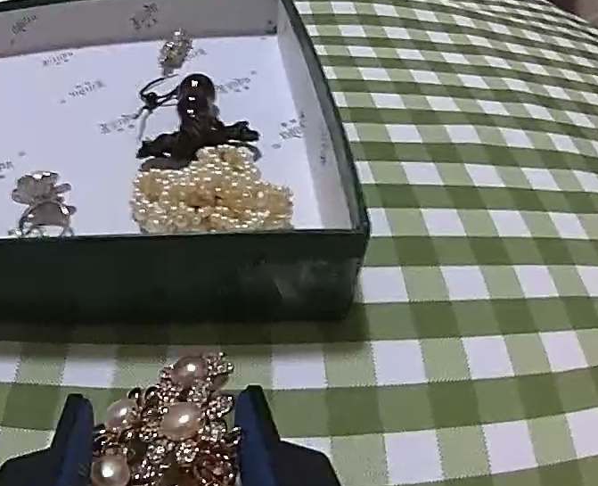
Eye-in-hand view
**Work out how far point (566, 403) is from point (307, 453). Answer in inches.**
Approximately 3.7 inches.

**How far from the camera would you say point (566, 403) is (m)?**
Approximately 0.145 meters.

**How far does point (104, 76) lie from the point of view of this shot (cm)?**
Approximately 26.0 centimeters.

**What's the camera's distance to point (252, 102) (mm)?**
Approximately 244 millimeters.

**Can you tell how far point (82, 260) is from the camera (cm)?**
Approximately 13.1 centimeters.

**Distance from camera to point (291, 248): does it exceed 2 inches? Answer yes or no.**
Yes.

